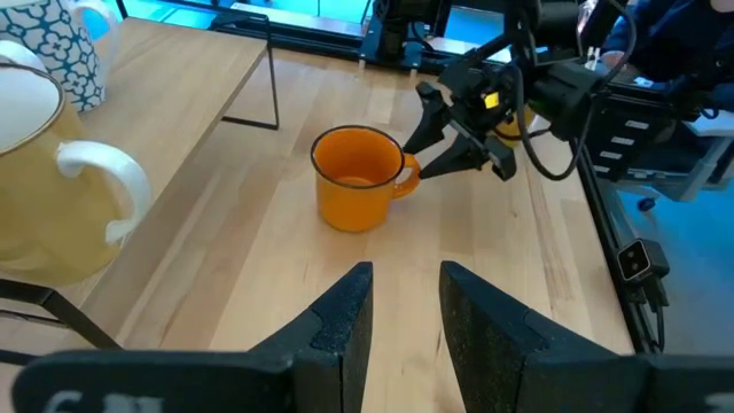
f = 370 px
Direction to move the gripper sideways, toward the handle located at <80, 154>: left.
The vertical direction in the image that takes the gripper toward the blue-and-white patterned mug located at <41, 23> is up.
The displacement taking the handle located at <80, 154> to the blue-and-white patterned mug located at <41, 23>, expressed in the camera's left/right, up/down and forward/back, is 11.8 centimetres to the left, 12.4 centimetres up and 11.0 centimetres forward.
